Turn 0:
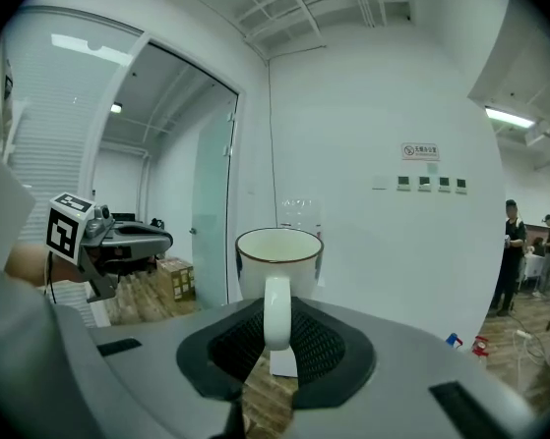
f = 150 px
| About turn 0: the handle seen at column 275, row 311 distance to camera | 8 cm |
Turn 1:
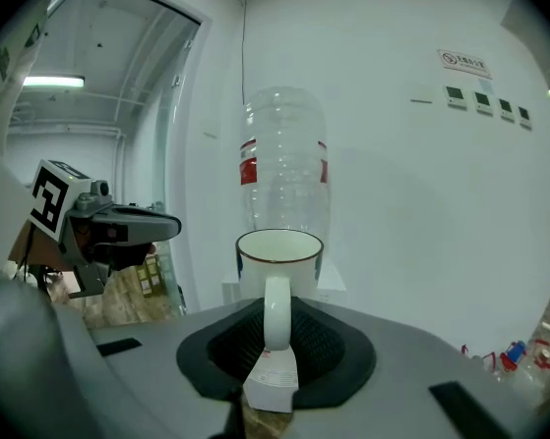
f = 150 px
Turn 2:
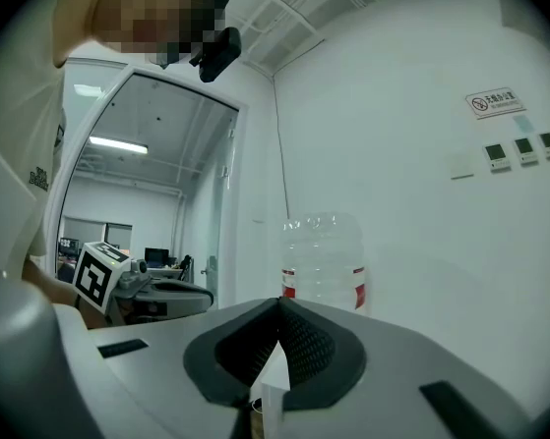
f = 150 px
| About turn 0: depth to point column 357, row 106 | 86 cm |
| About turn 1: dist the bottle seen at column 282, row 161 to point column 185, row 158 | 61 cm |
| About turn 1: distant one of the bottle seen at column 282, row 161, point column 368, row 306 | Point column 368, row 306 |
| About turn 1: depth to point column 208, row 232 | 80 cm |
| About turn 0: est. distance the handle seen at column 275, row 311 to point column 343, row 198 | 99 cm |
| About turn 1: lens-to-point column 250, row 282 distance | 11 cm |
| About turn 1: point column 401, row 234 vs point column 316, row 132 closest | Point column 316, row 132 |
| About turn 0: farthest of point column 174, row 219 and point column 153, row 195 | Point column 153, row 195 |
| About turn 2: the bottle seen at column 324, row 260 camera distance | 33 cm |
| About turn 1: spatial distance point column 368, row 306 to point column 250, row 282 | 62 cm |
